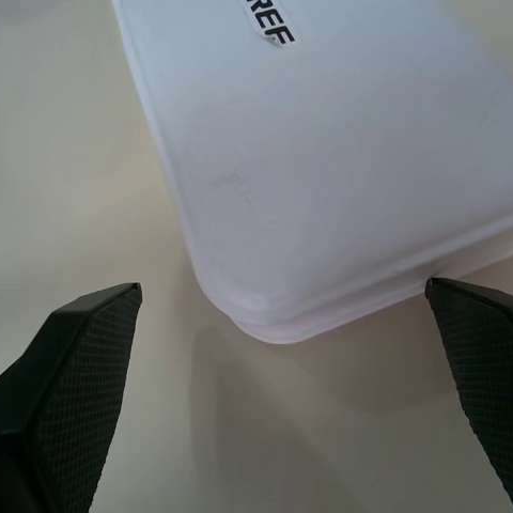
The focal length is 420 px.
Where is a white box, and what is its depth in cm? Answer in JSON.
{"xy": [346, 140], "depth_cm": 9.8}
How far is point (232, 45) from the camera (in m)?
0.12
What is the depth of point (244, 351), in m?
0.12
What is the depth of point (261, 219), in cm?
9.2
